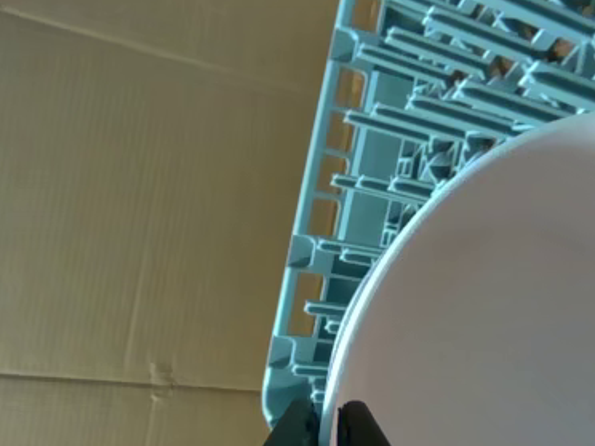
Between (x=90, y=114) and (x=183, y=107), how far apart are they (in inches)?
3.86

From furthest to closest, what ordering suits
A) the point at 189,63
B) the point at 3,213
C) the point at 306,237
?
the point at 189,63, the point at 3,213, the point at 306,237

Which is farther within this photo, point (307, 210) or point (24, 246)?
point (24, 246)

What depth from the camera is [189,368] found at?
2.025 ft

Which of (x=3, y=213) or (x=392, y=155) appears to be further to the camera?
(x=3, y=213)

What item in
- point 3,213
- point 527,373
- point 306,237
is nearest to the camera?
point 527,373

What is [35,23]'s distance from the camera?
55.6 centimetres

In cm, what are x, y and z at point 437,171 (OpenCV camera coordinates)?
(11.3, -4.1, 41.5)

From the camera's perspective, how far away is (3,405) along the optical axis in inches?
22.11

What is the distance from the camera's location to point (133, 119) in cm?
58.9

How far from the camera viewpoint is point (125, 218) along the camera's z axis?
59.0 cm

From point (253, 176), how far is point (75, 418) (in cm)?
33.7

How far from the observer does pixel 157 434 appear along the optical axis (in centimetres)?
61.0

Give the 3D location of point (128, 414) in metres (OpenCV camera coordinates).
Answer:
(-0.193, 0.220, 0.599)

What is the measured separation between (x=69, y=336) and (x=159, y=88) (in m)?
0.290

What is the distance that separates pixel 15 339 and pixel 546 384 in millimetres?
572

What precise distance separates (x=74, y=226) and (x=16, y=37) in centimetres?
19.9

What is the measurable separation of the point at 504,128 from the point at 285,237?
1.145 ft

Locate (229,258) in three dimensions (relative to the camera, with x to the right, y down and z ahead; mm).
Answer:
(-80, 42, 625)

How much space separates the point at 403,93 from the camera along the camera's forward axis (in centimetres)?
47.9

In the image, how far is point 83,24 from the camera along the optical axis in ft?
1.872

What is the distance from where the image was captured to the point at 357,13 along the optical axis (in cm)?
47.2

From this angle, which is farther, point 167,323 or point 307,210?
point 167,323
